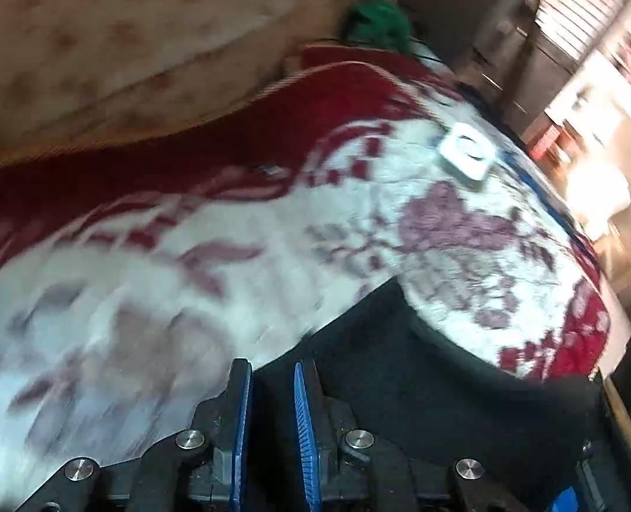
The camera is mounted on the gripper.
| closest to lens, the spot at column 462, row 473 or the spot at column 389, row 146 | spot at column 462, row 473 |
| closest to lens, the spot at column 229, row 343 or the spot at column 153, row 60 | spot at column 229, row 343 |
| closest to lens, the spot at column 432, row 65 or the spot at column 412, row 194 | spot at column 412, row 194 |
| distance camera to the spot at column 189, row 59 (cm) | 33.5 |
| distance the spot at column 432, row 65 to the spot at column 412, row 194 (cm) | 40.8 |
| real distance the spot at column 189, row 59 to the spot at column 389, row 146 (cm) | 24.5 |
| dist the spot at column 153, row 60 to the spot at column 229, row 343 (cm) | 29.3 |
